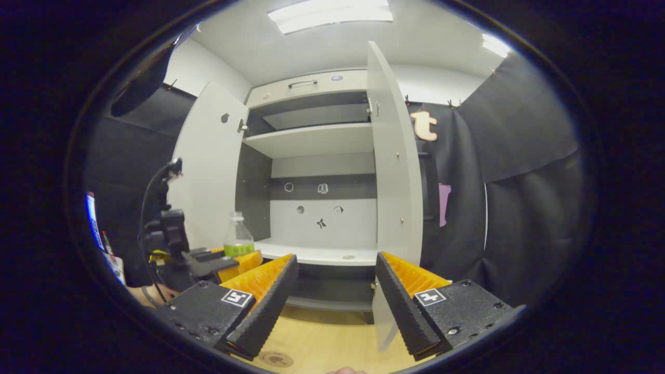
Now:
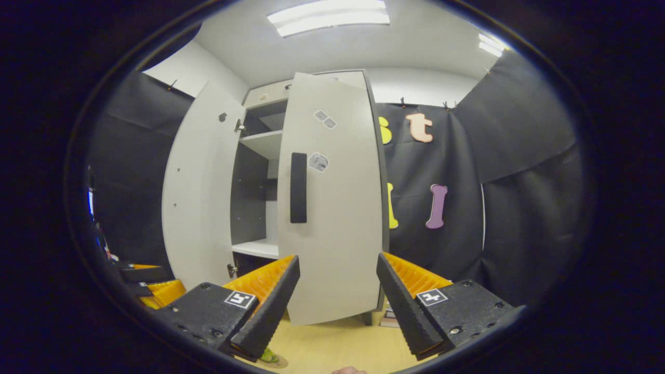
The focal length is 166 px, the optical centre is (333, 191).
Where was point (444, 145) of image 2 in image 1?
[448, 144]
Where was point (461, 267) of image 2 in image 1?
[462, 267]
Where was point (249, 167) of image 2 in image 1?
[253, 166]
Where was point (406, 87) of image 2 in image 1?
[410, 85]
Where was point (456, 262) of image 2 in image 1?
[457, 262]
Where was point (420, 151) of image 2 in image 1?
[424, 150]
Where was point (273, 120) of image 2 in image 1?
[277, 119]
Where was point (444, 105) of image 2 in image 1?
[449, 103]
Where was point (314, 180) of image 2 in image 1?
moved
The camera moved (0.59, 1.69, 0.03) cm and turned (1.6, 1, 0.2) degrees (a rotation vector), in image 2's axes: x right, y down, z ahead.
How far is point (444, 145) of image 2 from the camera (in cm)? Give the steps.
In image 1: (448, 144)
Lens distortion: too large to triangulate
Depth ≈ 90.8 cm
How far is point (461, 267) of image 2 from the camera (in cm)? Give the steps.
In image 1: (462, 267)
Lens distortion: too large to triangulate
Depth ≈ 74.4 cm
